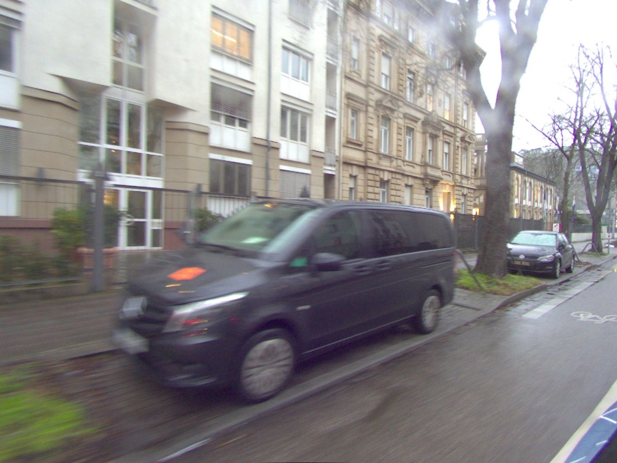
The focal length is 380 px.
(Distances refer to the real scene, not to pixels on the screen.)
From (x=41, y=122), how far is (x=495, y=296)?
12.9 meters

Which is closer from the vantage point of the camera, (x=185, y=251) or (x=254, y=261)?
(x=254, y=261)

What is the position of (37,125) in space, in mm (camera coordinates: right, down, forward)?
(-7894, -2977, 11075)

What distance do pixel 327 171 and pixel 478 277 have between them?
12.6 metres

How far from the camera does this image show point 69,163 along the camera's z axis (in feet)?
39.2

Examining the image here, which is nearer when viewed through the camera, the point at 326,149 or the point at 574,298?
the point at 574,298

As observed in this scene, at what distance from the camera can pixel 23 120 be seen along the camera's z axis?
10835 millimetres

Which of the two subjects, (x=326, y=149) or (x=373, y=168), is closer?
(x=326, y=149)

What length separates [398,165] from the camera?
25.0 meters

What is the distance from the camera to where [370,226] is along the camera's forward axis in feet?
15.4

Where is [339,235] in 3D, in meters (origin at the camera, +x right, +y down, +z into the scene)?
(0.39, 0.05, 4.78)

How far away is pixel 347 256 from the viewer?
452 centimetres

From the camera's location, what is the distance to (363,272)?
430 centimetres

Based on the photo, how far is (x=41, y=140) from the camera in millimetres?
11158

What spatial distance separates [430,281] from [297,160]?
13924 mm

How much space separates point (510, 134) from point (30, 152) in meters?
13.1

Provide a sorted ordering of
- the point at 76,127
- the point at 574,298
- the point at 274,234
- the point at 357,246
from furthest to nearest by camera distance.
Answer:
the point at 76,127 > the point at 574,298 > the point at 274,234 > the point at 357,246

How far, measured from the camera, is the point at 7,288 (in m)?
6.07

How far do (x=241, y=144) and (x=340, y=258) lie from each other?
1368 centimetres

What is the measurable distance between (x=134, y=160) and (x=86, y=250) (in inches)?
367

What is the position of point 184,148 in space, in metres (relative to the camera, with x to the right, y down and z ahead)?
(-4.69, -3.03, 14.47)

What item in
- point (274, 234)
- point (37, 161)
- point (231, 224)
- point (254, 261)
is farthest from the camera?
point (37, 161)

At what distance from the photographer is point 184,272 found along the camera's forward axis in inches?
137
